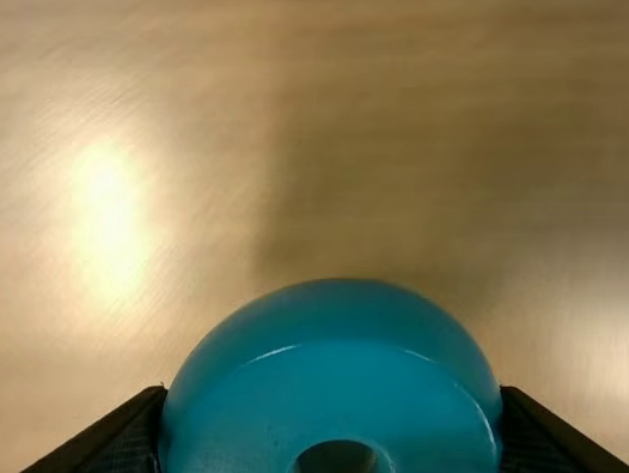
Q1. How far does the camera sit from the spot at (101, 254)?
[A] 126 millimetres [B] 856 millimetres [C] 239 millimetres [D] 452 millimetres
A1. A

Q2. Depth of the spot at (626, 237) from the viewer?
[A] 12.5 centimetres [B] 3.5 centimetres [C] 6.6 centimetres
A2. A

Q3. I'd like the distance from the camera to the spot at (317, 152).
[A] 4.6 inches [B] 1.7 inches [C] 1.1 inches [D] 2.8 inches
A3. A

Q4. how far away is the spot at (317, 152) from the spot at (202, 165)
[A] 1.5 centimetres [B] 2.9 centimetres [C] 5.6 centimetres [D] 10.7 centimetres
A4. B

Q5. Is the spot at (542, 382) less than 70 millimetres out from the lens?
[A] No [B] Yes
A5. A

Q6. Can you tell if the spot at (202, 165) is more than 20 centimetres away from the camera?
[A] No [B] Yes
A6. A

